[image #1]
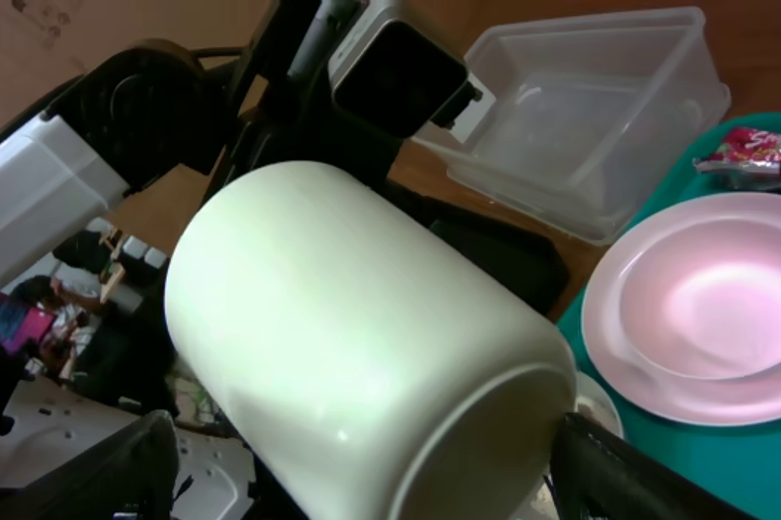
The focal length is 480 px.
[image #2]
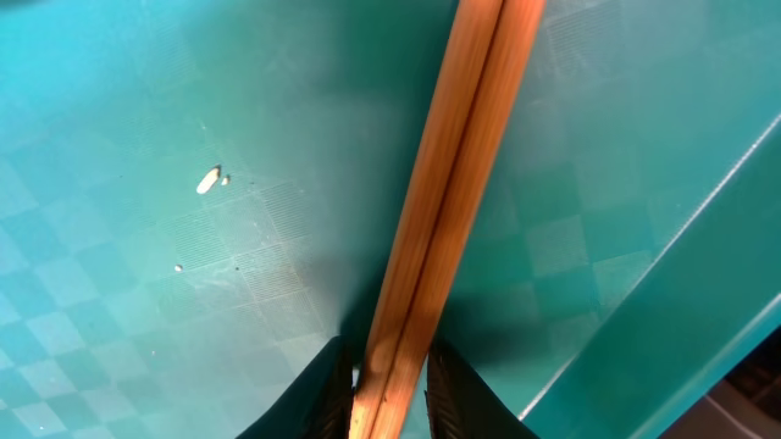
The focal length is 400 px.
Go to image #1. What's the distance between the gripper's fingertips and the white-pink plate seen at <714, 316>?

36.1 cm

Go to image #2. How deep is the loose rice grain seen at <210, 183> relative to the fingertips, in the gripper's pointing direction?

0.7 cm

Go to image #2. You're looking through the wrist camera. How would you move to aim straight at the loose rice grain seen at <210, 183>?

Left 3.7 cm, up 4.3 cm

